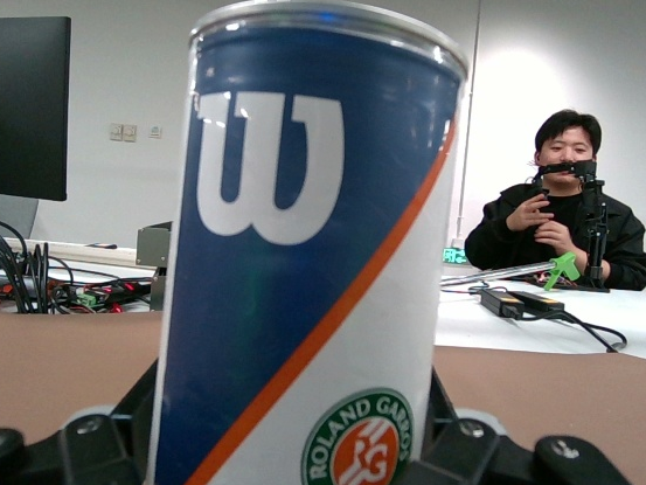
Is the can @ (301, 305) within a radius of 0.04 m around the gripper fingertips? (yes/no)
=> no
